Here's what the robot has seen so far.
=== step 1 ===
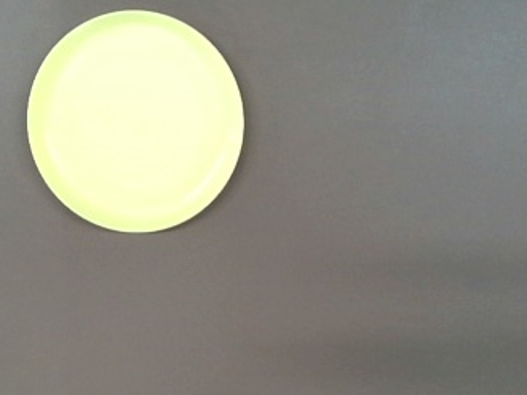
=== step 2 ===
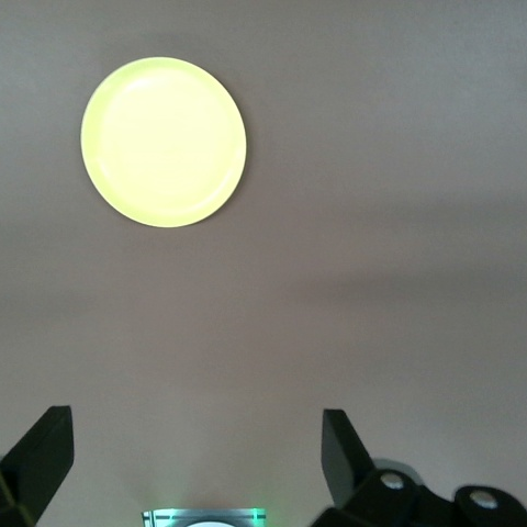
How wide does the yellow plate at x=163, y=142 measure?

188 mm

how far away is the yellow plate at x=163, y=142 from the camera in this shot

489 mm

